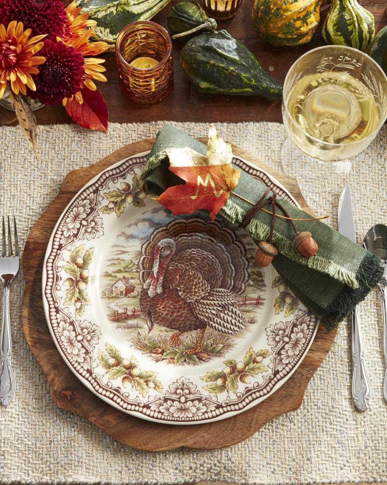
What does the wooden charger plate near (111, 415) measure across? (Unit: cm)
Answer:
31.1 cm
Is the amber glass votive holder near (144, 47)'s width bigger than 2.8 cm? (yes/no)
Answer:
Yes
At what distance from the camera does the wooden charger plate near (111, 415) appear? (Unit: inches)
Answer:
28.2 in
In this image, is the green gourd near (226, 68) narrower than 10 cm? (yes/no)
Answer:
Yes
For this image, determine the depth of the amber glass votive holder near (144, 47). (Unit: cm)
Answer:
79.1 cm
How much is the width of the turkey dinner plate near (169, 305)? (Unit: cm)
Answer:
27.6 cm
